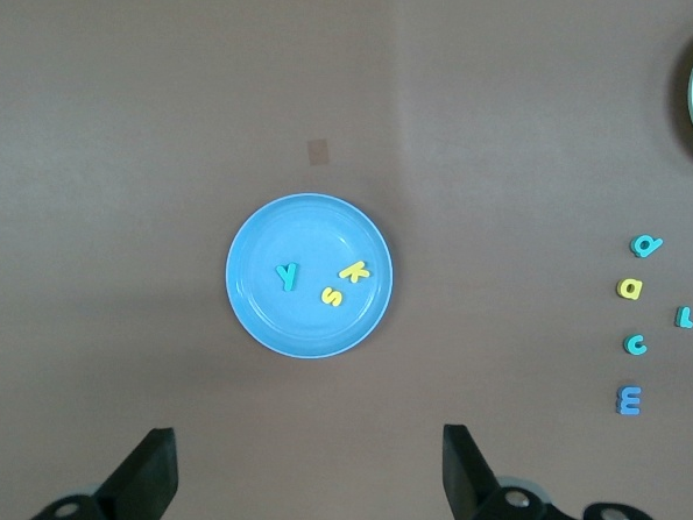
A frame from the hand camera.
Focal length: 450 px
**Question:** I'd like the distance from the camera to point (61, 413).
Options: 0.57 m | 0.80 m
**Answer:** 0.57 m

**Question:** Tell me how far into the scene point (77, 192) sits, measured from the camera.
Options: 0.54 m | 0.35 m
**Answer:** 0.54 m

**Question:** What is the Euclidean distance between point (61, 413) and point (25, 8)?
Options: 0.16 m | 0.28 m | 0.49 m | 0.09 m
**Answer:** 0.49 m

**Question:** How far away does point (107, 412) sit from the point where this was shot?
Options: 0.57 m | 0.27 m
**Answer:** 0.57 m

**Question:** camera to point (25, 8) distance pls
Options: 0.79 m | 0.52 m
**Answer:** 0.52 m

